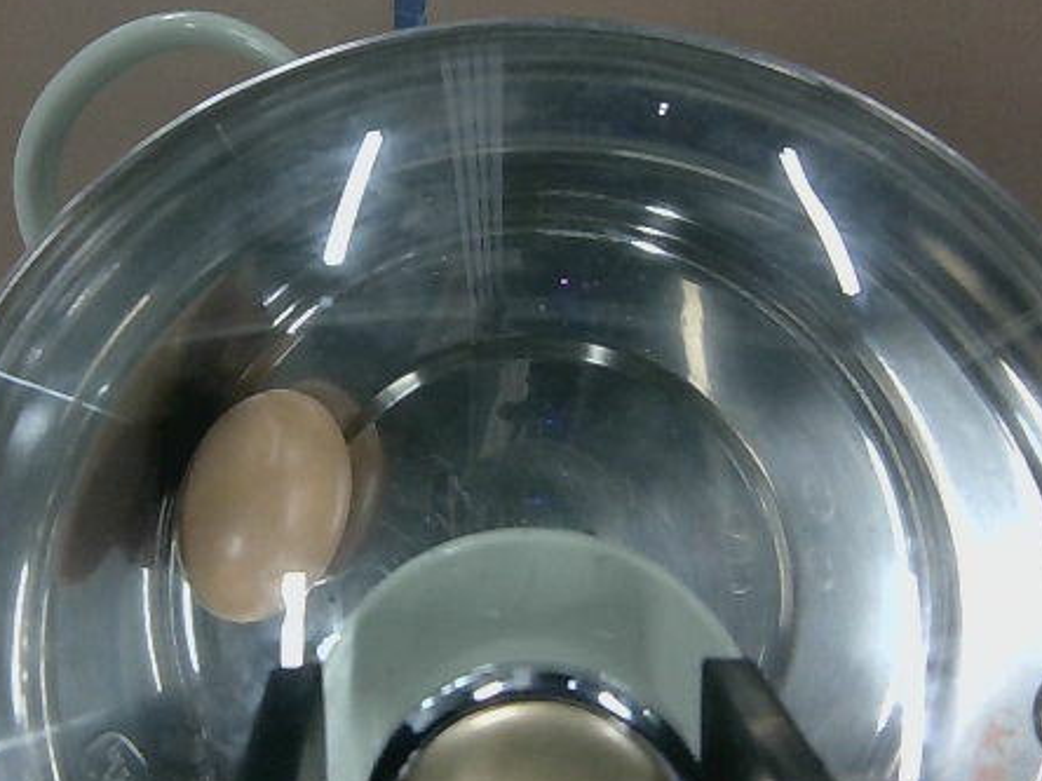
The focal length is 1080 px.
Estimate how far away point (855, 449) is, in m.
0.262
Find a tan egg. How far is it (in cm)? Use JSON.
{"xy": [266, 491], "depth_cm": 26.2}
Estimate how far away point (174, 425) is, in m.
0.254
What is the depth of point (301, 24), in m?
0.340
